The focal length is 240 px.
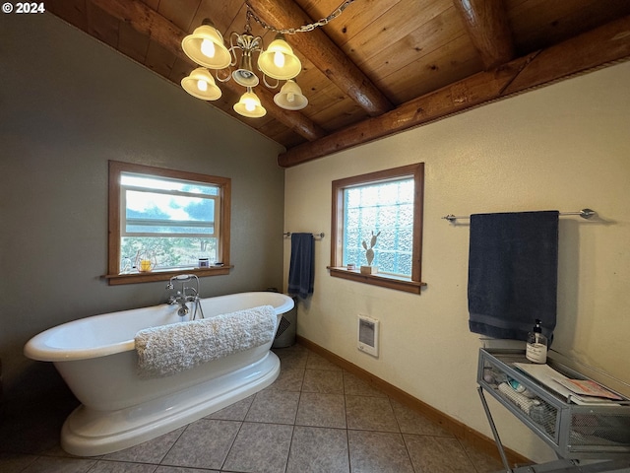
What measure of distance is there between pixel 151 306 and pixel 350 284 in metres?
1.91

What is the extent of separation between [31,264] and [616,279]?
363 cm

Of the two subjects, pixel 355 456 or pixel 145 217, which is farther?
pixel 145 217

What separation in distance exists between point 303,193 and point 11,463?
9.37 feet

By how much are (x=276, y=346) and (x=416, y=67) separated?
2938mm

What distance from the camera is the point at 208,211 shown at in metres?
2.76

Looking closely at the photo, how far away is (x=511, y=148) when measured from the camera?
4.72 ft

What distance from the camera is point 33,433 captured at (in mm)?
1598

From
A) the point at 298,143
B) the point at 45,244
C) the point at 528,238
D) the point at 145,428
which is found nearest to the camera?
the point at 528,238

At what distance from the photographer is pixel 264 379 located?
6.95 feet

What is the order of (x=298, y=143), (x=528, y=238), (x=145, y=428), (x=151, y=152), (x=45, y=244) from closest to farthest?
(x=528, y=238)
(x=145, y=428)
(x=45, y=244)
(x=151, y=152)
(x=298, y=143)

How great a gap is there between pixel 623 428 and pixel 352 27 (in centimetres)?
233

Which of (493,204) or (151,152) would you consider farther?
(151,152)

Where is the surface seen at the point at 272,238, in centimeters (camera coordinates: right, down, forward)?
(-56, 3, 315)

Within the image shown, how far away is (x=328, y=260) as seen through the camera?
2.61 metres

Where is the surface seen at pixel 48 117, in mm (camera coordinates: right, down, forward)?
(-2057, -916, 1875)

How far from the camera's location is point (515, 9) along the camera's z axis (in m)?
1.24

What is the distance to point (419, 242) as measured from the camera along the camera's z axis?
1.84m

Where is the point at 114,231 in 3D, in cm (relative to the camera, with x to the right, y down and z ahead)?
(-177, -5, 214)

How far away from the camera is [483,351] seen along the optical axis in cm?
131

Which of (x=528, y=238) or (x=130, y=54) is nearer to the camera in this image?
(x=528, y=238)

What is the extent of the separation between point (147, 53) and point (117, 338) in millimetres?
2447

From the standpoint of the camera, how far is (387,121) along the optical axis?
1.97 metres
